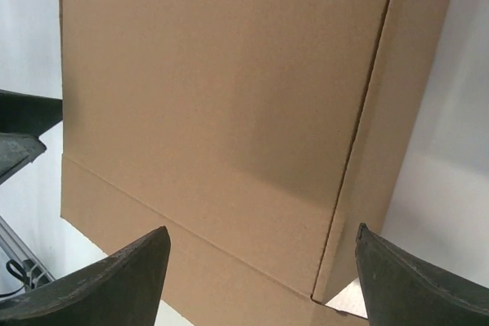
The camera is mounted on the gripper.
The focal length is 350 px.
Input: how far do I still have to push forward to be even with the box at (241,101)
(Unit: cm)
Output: ~5.7 centimeters
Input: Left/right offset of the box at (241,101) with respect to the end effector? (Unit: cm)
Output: 0.9 centimeters to the left
